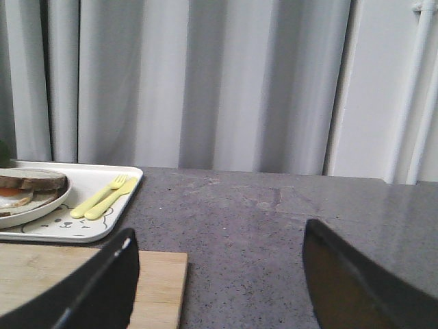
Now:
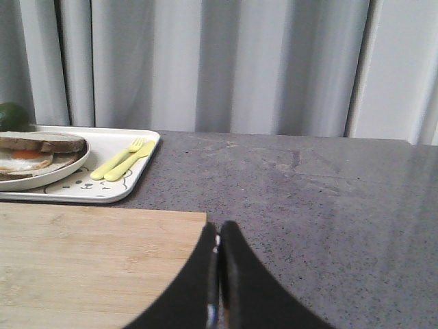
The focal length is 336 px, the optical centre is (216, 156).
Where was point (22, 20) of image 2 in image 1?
[9, 58]
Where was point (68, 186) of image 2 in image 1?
[47, 225]
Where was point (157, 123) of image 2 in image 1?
[140, 159]
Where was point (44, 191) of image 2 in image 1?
[22, 230]
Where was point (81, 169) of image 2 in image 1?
[61, 207]
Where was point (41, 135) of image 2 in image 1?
[21, 172]
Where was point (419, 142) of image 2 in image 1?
[394, 181]
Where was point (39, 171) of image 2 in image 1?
[17, 209]
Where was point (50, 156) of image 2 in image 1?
[30, 194]
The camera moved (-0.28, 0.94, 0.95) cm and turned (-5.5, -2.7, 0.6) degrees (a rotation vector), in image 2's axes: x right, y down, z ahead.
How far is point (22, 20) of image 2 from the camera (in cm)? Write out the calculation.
Same point in image 1: (9, 58)
Lens distortion: small
Without the rotation = (9, 58) rotated by (5.5, 2.7, -0.6) degrees = (23, 27)
Parallax in y = 27 − 20 = 7 px, too small to triangulate
Depth by eye ≈ 68.2 cm
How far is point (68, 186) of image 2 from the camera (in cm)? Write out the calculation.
Same point in image 1: (47, 225)
Lens distortion: small
Without the rotation = (47, 225) rotated by (5.5, 2.7, -0.6) degrees = (69, 192)
Parallax in y = 192 − 186 = 6 px, too small to triangulate
Depth by eye ≈ 49.1 cm
